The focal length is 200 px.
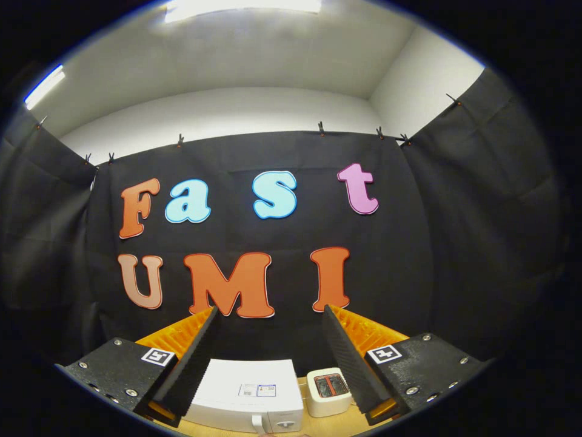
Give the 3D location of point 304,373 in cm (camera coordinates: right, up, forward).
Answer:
(8.0, -70.9, 55.8)

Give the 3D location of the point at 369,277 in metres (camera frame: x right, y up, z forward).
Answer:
(0.308, -0.255, 0.694)

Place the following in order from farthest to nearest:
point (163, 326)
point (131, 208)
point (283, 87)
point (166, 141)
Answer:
1. point (283, 87)
2. point (166, 141)
3. point (131, 208)
4. point (163, 326)

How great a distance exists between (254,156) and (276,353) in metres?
0.96

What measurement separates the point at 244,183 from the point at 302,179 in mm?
242

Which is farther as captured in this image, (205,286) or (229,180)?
(229,180)

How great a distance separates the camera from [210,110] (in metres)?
1.80

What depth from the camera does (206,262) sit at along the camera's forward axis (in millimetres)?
681

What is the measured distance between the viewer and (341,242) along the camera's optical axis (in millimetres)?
734

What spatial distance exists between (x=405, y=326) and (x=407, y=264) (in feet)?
1.04

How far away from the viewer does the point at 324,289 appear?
67.3 centimetres

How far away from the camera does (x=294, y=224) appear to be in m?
0.75

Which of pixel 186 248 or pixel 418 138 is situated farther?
pixel 418 138

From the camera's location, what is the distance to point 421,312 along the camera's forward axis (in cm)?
64.5

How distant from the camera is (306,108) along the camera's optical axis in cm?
194.7

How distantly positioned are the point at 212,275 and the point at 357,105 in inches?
104.94

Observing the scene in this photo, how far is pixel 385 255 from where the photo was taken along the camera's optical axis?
725 millimetres
